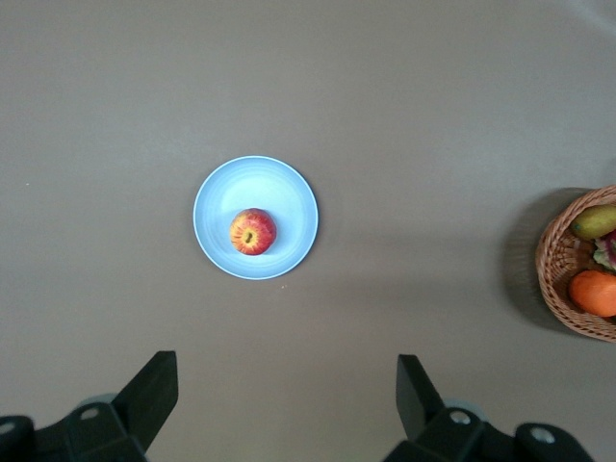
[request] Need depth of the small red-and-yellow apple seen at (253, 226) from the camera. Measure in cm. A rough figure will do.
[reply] approximately 56 centimeters
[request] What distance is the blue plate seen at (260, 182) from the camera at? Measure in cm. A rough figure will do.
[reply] approximately 61 centimeters
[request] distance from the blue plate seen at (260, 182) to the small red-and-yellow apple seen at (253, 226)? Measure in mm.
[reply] approximately 87 millimeters
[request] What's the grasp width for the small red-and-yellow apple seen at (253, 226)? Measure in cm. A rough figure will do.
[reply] approximately 7 centimeters
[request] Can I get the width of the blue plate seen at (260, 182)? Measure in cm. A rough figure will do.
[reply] approximately 20 centimeters
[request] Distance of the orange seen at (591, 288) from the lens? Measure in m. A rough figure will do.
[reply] approximately 0.57 meters
